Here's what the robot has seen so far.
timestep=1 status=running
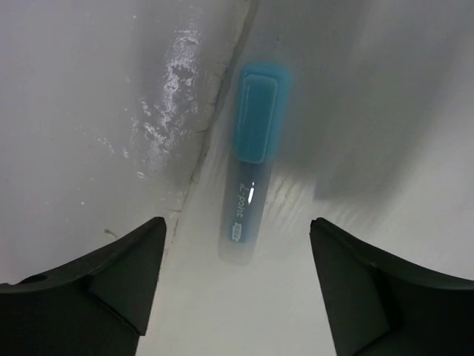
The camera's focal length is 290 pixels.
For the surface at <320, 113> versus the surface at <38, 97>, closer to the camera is the surface at <320, 113>.
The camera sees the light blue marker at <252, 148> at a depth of 14.6 cm.
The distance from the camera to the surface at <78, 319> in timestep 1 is 6.9 cm.
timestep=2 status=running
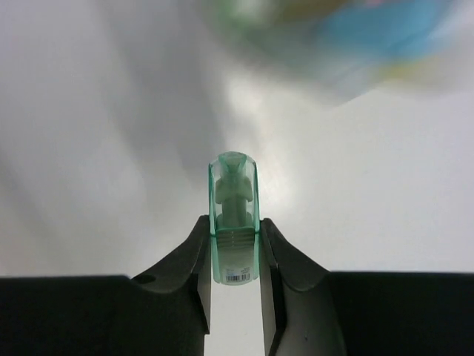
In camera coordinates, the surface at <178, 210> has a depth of 25.0 cm.
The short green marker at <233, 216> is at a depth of 13.1 cm.
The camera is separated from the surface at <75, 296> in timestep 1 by 6.8 cm.
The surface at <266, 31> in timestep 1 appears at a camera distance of 12.5 cm.
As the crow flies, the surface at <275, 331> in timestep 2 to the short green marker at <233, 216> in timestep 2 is 5.9 cm.
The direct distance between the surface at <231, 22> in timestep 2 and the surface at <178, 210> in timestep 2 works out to 15.2 cm.
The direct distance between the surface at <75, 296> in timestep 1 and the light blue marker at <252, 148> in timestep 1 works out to 10.0 cm.
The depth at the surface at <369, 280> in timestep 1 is 8.2 cm.
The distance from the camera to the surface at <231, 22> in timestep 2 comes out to 20.8 cm.
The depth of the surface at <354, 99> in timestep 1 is 13.1 cm.
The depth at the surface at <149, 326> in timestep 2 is 4.9 cm.
